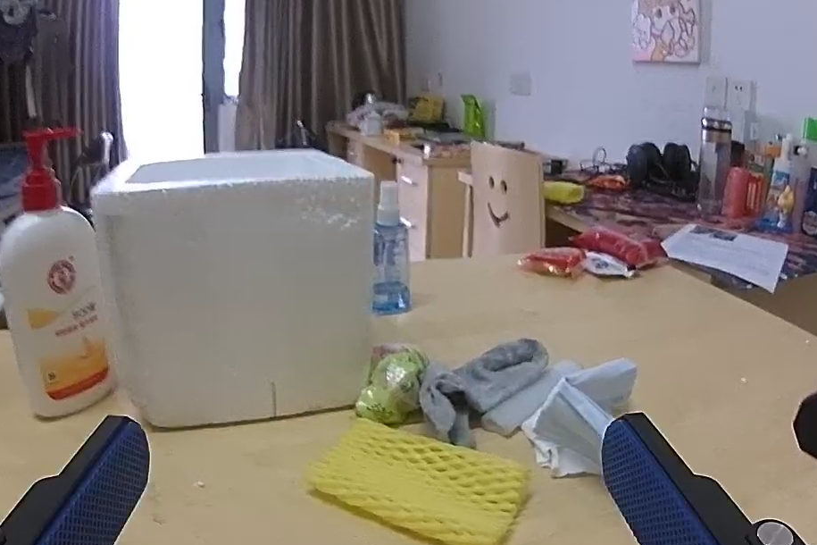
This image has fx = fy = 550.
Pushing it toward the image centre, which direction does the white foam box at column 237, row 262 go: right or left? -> right
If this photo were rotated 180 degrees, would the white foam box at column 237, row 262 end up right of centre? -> yes
